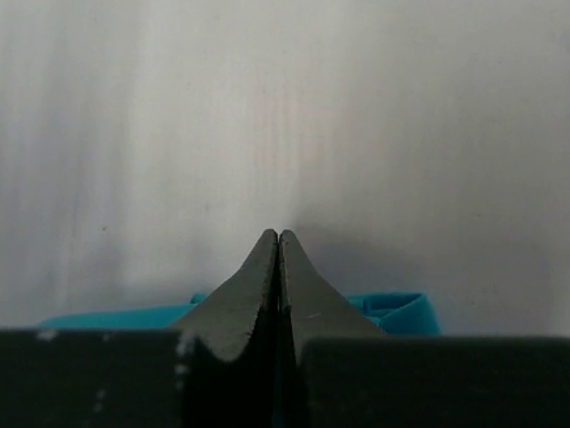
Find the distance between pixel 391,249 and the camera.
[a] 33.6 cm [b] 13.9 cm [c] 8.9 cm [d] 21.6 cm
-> [b] 13.9 cm
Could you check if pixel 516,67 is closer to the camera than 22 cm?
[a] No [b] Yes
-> [b] Yes
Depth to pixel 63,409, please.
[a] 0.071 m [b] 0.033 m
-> [b] 0.033 m
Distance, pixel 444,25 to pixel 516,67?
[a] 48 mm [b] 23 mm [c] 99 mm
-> [b] 23 mm
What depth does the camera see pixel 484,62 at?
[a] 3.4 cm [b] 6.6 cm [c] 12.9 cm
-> [c] 12.9 cm
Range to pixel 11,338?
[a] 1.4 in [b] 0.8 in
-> [a] 1.4 in
